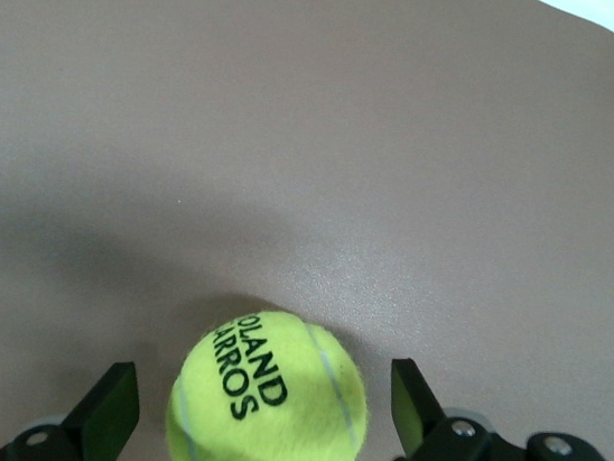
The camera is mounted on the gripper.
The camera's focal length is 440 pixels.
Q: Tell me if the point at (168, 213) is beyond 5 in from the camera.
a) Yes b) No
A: a)
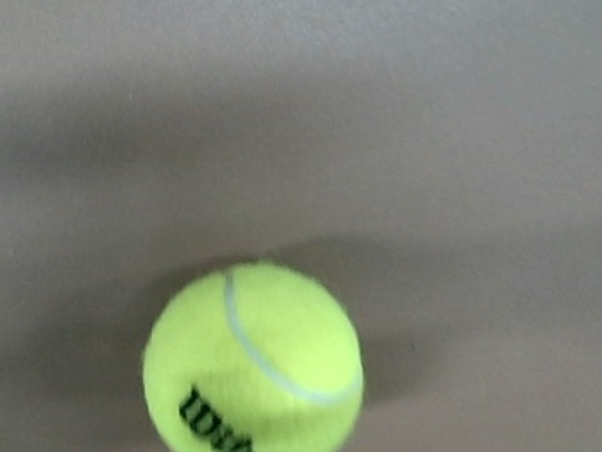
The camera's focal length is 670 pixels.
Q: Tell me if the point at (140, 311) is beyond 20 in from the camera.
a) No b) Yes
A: a)
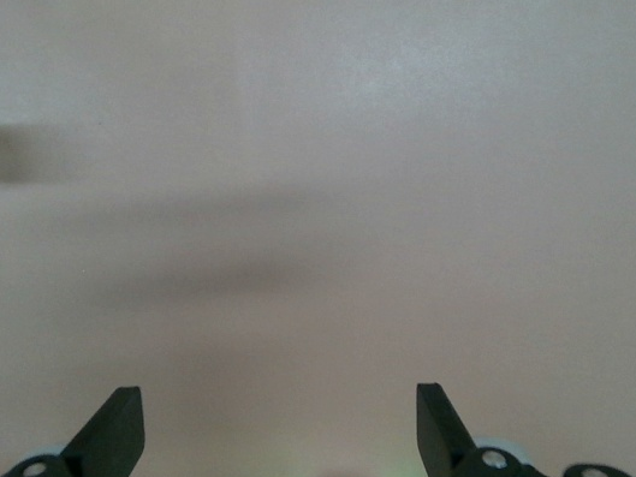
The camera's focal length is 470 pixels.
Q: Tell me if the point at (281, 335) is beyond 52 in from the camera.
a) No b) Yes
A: a)
